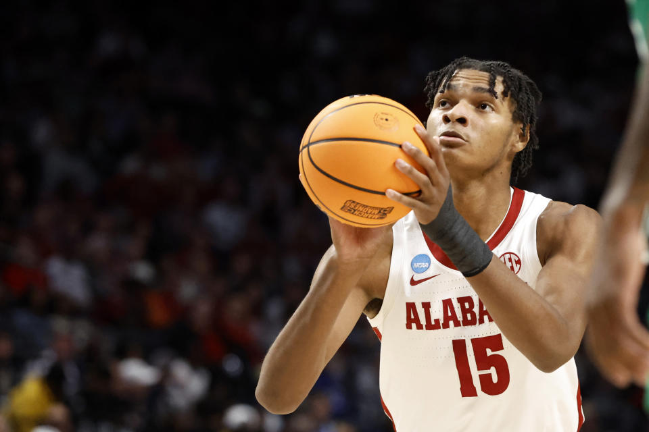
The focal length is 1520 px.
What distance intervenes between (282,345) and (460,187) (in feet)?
4.24

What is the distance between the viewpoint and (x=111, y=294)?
16.4m

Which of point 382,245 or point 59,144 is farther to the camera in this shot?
point 59,144

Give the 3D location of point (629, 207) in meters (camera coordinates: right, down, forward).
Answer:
(0.69, -0.02, 3.43)

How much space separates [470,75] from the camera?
683 centimetres

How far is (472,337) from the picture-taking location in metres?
6.45

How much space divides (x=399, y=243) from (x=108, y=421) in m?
7.91

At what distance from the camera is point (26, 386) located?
13984 millimetres

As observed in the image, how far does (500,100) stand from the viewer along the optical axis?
6781 mm

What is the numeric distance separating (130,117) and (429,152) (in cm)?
1580

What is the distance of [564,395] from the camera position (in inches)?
253

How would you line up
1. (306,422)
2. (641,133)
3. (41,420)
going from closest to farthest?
(641,133) < (41,420) < (306,422)

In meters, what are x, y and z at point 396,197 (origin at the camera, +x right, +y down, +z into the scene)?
(0.24, -0.06, 5.02)

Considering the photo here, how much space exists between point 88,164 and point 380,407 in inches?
190

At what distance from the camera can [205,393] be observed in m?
15.7

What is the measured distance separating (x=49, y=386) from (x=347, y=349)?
5.00 meters

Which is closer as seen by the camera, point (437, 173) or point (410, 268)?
point (437, 173)

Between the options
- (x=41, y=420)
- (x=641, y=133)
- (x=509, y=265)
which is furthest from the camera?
(x=41, y=420)

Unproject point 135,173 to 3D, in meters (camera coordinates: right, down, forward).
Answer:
(-2.39, -0.54, 19.30)

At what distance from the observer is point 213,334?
1695 cm

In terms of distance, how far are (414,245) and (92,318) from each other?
30.8ft

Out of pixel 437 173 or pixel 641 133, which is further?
pixel 437 173

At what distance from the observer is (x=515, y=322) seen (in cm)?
534
